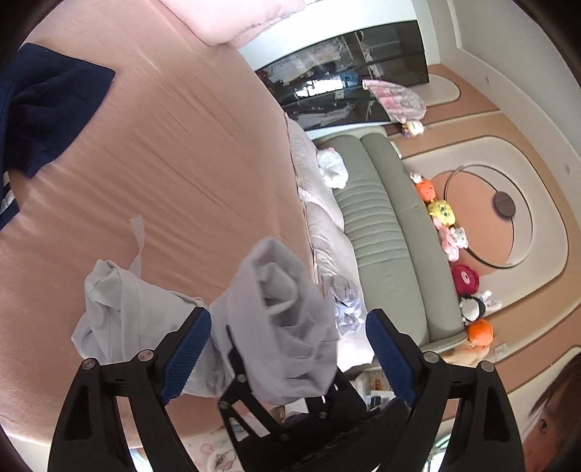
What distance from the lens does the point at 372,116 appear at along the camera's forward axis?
6.331 feet

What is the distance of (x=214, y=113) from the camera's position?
46.8cm

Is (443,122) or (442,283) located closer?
(442,283)

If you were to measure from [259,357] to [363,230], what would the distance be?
1.089 meters

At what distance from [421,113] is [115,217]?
6.544ft

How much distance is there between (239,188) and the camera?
489 mm

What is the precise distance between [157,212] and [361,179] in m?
1.203

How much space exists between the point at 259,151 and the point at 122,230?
541 mm

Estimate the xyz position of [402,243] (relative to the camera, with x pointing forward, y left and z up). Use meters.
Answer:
(1.070, -0.598, 0.020)

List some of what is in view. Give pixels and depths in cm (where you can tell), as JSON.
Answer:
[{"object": "dark blue garment", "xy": [47, 105]}, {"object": "pink sheet", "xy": [163, 145], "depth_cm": 29.6}, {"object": "ribbed green bench", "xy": [381, 232], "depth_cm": 109.0}]

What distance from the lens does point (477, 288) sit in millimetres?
842

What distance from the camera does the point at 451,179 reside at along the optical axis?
1175 millimetres

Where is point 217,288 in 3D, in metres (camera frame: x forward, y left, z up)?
(0.332, 0.108, -0.063)

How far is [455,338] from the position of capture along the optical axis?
0.788 meters

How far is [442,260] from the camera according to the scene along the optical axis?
96.1 cm

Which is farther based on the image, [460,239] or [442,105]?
[442,105]

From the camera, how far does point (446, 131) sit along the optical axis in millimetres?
1277

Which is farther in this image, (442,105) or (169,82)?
(442,105)
